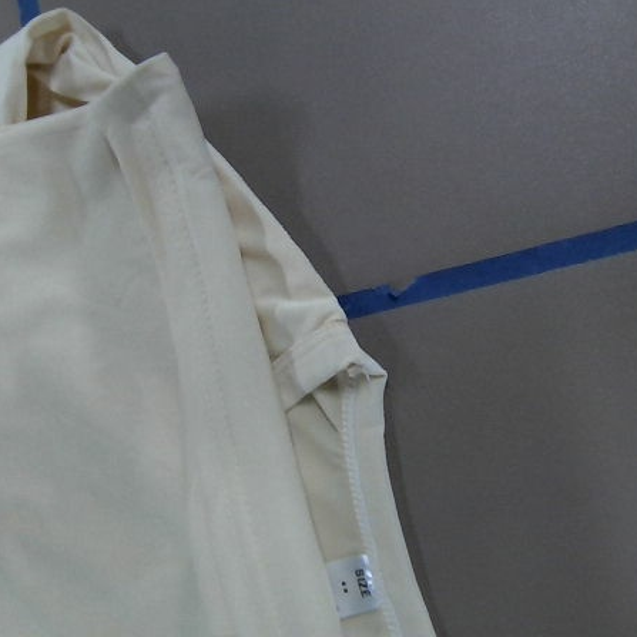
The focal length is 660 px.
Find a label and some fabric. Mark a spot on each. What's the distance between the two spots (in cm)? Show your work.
Label: at (356, 594), depth ≈ 23.4 cm
Fabric: at (157, 459), depth ≈ 24.5 cm
Difference across the image ≈ 8.7 cm
Depth difference = 24.5 - 23.4 = 1.1 cm
Straight-line distance = √(difference across the image² + depth difference²) = √(8.7² + 1.1²) = 8.8 cm
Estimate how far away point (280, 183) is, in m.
0.26
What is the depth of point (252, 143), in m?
0.26
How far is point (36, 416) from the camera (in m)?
0.25
